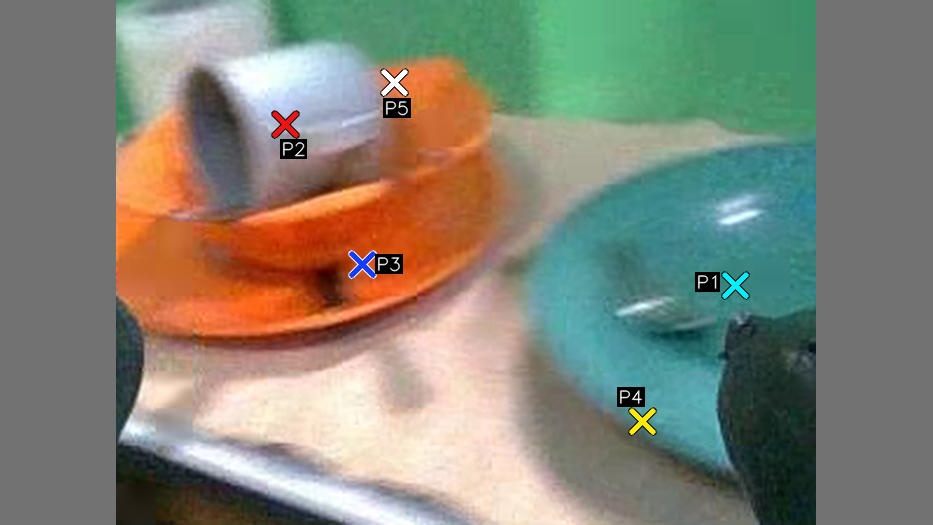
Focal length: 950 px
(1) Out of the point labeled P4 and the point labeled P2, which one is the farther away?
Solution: The point labeled P2 is the more distant one.
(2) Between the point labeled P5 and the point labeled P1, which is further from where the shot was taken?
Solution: The point labeled P5.
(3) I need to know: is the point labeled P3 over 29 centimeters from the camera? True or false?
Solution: true
